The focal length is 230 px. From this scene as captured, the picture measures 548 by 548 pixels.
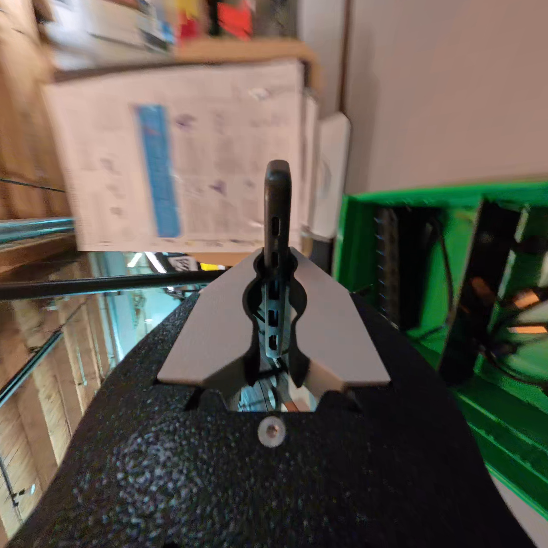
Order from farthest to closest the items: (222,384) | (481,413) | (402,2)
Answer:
(402,2), (481,413), (222,384)

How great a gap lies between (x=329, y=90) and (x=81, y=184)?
511 millimetres

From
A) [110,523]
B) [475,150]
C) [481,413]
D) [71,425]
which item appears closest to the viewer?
[110,523]

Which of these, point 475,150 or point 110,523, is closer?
point 110,523

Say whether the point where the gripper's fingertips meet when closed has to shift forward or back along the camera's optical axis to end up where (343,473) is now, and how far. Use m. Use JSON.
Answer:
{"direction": "back", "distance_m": 0.109}

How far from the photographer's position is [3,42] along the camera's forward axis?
3.508 m

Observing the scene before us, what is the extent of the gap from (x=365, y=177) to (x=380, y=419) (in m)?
0.415

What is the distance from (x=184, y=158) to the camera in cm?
38.8

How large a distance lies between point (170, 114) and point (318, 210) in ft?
1.071

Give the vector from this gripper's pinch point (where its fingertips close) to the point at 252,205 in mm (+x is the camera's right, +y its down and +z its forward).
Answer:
(-37, -104, 247)

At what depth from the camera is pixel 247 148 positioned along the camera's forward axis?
14.77 inches

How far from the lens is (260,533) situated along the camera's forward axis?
1.48 inches

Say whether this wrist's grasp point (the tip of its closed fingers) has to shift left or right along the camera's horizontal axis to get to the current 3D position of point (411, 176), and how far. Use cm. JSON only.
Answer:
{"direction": "right", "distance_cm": 19.2}

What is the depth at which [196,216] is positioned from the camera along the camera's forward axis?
41.3 cm

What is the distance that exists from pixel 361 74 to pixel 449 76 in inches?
6.40

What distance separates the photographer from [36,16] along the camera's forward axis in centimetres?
437.7

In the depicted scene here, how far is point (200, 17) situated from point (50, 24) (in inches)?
247.38

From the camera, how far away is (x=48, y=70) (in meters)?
4.599

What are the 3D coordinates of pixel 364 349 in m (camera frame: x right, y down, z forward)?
(0.029, 0.024, 0.073)

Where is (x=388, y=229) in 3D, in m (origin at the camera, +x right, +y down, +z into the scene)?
(0.147, -0.058, 0.294)

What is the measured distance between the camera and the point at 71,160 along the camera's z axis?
1.391 ft

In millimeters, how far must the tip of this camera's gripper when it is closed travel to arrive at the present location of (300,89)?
327

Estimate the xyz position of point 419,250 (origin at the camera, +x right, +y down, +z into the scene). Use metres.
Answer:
(0.192, -0.031, 0.303)

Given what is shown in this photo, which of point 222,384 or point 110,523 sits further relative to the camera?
point 222,384

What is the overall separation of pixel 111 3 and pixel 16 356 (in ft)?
22.226

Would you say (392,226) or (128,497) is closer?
(128,497)

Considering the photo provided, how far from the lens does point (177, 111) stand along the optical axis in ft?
1.211
